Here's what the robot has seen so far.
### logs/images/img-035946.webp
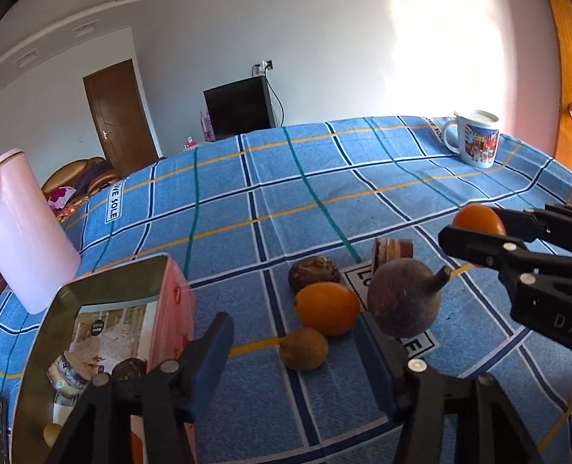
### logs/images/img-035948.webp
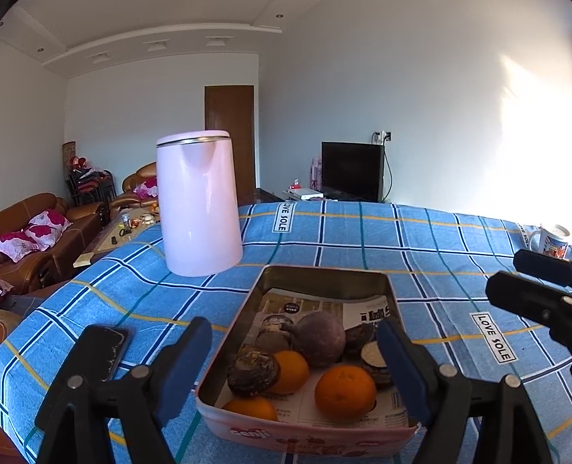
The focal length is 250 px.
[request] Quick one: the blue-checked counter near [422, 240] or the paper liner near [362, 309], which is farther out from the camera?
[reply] I'd go with the blue-checked counter.
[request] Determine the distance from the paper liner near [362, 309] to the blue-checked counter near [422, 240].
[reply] It's about 25.8 cm.
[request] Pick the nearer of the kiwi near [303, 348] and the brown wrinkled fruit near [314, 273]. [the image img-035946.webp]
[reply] The kiwi, it seems.
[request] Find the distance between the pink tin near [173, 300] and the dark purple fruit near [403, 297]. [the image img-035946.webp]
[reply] roughly 14.5 cm
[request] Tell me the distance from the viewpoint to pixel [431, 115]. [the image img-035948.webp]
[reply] Roughly 127.7 cm from the viewpoint.
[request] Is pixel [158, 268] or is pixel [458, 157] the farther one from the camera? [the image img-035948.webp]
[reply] Pixel [458, 157], it's more distant.
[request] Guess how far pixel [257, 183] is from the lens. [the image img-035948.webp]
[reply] Its depth is about 467.2 cm.
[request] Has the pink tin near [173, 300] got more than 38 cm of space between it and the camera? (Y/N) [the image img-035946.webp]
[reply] N
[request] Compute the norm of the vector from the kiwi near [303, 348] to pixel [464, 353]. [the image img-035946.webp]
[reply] approx 10.8 cm
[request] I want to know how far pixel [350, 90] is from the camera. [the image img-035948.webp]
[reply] Roughly 192.4 cm.
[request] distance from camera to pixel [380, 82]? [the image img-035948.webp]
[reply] About 159.1 cm.
